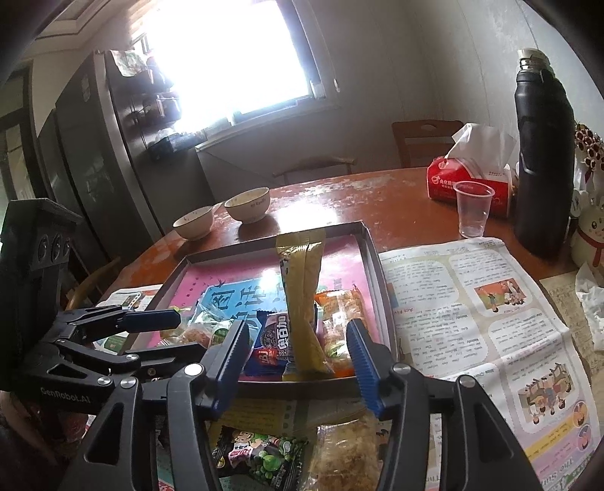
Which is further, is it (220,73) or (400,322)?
(220,73)

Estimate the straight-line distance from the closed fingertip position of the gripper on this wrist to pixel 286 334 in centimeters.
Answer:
6.9

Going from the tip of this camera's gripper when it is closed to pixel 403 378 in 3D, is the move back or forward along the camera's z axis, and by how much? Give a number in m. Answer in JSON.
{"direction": "back", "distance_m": 0.060}

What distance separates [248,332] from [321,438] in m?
0.086

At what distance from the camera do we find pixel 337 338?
17.5cm

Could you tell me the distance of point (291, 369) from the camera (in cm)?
15.4

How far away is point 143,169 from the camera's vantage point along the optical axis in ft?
2.675

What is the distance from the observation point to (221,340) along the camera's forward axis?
0.196 meters

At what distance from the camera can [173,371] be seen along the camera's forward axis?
0.358 ft

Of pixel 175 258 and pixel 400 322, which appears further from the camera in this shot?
pixel 175 258

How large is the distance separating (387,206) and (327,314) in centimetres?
32.3

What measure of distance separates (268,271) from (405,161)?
101.0 cm

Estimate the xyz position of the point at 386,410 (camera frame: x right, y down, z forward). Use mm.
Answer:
(29, 49, 62)

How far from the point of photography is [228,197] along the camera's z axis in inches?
55.86

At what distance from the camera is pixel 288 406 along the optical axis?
0.167 metres

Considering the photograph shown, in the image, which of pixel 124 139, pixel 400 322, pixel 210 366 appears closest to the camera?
pixel 210 366

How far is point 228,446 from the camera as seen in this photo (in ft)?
0.419

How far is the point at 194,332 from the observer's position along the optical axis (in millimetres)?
209

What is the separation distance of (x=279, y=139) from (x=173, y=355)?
1337 mm

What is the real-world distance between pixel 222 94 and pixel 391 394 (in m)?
1.628

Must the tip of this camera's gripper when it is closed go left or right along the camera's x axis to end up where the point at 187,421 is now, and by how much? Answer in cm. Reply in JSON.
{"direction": "left", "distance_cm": 3.3}

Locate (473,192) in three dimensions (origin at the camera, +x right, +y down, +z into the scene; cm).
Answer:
(26.2, -10.8, 26.3)

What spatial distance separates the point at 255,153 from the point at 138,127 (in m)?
0.710

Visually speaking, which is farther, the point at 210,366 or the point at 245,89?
the point at 245,89

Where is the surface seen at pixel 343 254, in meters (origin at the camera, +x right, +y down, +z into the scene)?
(0.058, -0.013, 0.299)

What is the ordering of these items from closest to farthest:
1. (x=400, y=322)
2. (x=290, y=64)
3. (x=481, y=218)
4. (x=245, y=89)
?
(x=400, y=322)
(x=481, y=218)
(x=290, y=64)
(x=245, y=89)

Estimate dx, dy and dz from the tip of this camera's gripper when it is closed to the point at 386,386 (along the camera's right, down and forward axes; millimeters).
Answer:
(30, 7, -59)
